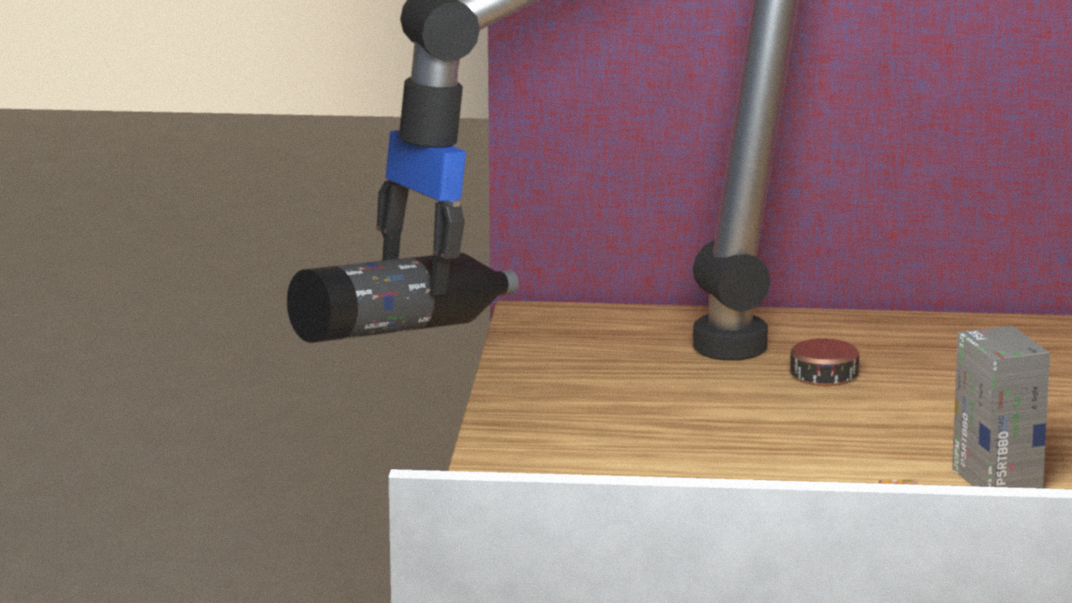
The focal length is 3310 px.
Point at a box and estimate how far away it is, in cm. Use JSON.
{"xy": [1000, 409], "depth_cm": 369.9}
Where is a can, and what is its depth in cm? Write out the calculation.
Position in the image: (824, 362)
Edges: (791, 362), (858, 362)
Apparent size = 858 - 791 = 67 px
Real size ≈ 8.3 cm
Distance from the camera = focal length * real size / apparent size = 3310 * 8.3 / 67 = 410.0 cm
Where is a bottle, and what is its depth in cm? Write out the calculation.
Position in the image: (389, 296)
Edges: (398, 259), (406, 330)
Apparent size = sqrt((406 - 398)^2 + (330 - 259)^2) = 71 px
Real size ≈ 8.5 cm
Distance from the camera = focal length * real size / apparent size = 3310 * 8.5 / 71 = 396.3 cm
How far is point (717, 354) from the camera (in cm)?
415.6
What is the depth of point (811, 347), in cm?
410.1
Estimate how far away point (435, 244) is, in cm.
394.4
